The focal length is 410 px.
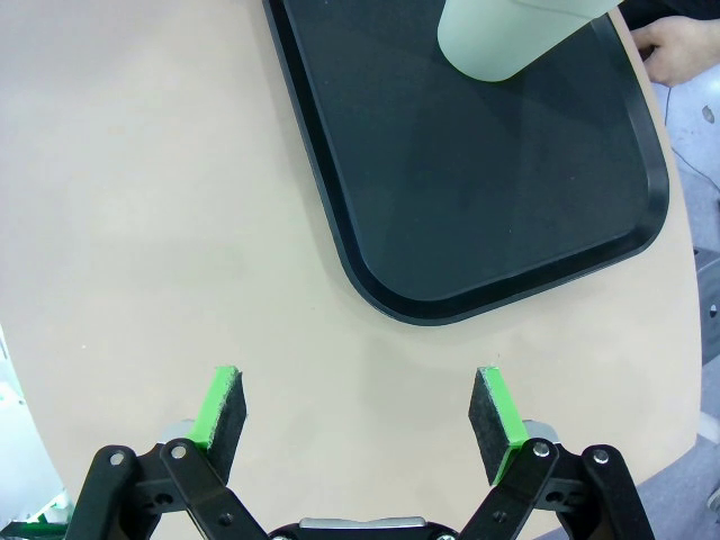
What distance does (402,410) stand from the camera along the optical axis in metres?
0.273

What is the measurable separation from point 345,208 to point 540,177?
0.453ft

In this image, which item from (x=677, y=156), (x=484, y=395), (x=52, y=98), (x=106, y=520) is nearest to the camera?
(x=106, y=520)

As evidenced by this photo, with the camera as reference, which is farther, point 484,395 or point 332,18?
point 332,18

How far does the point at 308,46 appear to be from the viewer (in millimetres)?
247

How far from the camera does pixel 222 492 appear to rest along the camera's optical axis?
76mm

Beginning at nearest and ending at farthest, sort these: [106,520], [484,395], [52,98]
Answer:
[106,520], [484,395], [52,98]

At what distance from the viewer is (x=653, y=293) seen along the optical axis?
0.273m

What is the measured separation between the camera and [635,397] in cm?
28.1

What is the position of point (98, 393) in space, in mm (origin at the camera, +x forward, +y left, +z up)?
(267, 209, -91)

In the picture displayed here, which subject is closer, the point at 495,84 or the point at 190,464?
the point at 190,464

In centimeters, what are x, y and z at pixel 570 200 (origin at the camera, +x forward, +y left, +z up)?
(26.2, -15.1, 5.6)

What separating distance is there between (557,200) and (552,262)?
44 mm

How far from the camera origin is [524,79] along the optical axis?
253 millimetres

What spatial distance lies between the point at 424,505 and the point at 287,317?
0.181 m

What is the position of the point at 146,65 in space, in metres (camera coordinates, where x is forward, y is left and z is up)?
(0.247, 0.162, 0.161)

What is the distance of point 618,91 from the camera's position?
0.255 m

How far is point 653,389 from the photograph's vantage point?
0.281 m

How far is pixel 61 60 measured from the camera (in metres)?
0.242

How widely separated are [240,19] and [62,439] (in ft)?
1.236

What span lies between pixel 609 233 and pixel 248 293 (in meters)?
0.265

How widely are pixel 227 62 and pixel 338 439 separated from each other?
28.0cm
